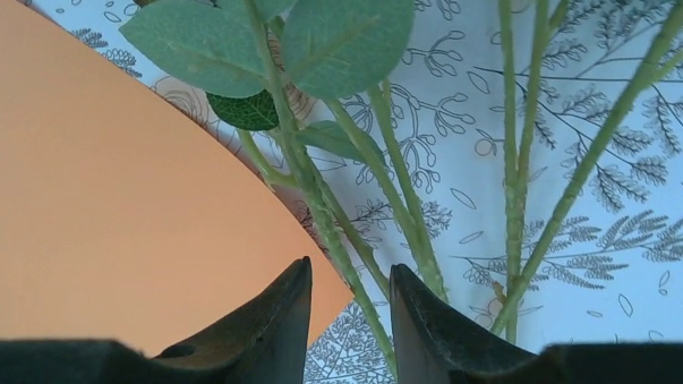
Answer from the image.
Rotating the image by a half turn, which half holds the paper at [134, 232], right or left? right
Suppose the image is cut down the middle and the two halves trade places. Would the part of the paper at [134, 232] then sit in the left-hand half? no
